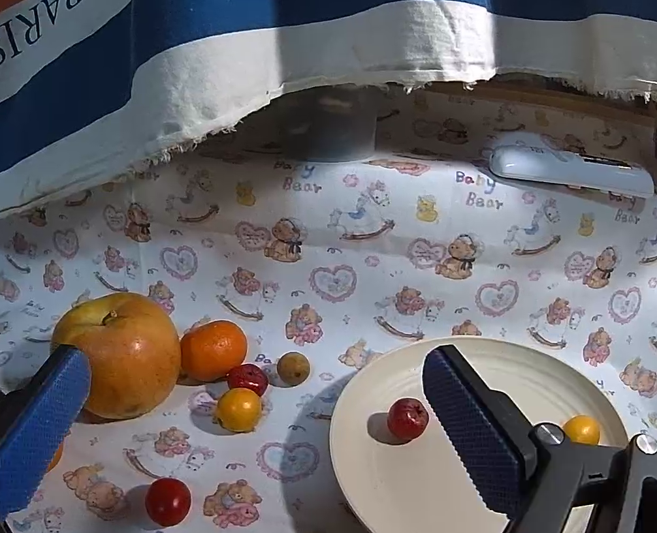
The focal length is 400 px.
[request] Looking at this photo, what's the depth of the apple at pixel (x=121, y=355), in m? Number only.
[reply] 0.195
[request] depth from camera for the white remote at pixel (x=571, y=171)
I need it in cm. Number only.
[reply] 24.3
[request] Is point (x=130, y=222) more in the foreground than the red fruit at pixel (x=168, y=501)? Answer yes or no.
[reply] No
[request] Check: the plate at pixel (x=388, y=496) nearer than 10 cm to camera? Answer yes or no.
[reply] No
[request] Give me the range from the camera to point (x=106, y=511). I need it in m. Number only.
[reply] 0.161
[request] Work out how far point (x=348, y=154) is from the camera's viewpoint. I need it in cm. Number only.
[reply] 29.0
